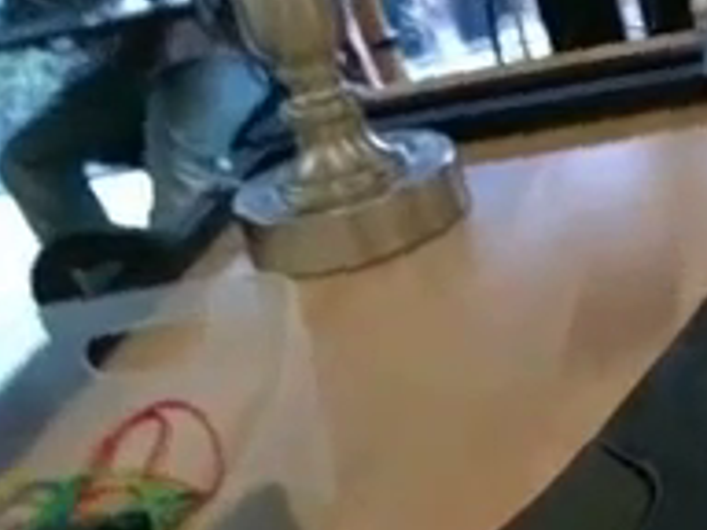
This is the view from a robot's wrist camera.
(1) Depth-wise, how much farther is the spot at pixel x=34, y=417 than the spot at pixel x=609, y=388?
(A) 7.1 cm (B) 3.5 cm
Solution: A
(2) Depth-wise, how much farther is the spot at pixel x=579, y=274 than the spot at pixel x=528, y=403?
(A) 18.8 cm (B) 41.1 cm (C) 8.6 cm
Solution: C
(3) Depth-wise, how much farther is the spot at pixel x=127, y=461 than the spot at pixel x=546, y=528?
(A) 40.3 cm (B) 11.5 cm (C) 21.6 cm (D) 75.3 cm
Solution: A
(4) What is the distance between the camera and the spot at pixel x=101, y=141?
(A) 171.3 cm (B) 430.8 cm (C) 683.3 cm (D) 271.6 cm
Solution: D
